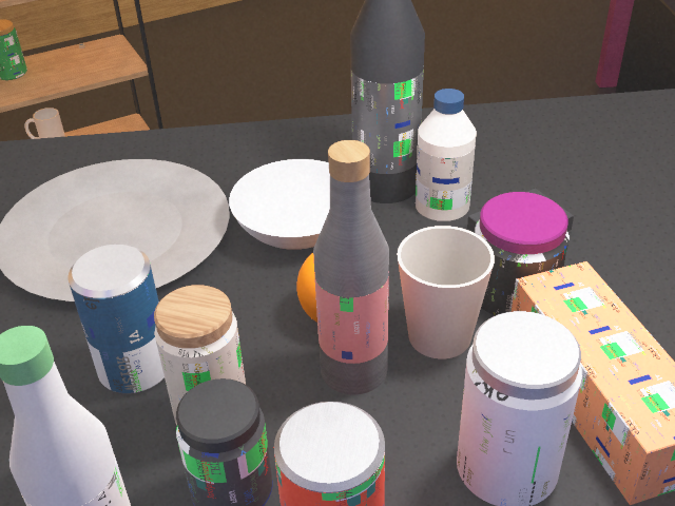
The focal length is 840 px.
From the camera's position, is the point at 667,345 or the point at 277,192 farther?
the point at 277,192

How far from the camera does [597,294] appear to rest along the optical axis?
28.41 inches

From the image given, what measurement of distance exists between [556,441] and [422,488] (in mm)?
120

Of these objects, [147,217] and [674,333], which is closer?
[674,333]

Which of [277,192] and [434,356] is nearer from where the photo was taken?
[434,356]

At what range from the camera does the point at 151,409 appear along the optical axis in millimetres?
722

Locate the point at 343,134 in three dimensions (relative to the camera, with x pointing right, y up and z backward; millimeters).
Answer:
(7, 150, -1056)

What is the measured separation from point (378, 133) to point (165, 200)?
257 millimetres

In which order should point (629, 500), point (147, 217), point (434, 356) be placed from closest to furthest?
point (629, 500) < point (434, 356) < point (147, 217)

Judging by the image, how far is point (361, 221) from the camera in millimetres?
627

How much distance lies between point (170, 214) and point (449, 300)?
0.37m

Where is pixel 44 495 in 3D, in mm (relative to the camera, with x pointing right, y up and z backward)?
(-176, -146, -503)

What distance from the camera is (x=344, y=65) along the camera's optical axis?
9.590 feet

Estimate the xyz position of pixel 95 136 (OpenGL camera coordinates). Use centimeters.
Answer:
(-30.9, 14.9, -106.9)

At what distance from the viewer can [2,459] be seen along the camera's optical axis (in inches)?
27.00

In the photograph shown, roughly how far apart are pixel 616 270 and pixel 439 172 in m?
0.20

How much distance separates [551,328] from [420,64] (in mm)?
366

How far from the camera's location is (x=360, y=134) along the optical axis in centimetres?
89.9

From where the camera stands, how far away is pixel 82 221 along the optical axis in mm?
924

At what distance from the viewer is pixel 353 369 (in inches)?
27.83

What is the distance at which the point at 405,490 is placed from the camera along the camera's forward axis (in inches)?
25.66

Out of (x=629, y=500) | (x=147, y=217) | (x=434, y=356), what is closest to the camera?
(x=629, y=500)

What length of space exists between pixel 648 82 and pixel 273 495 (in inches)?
79.28
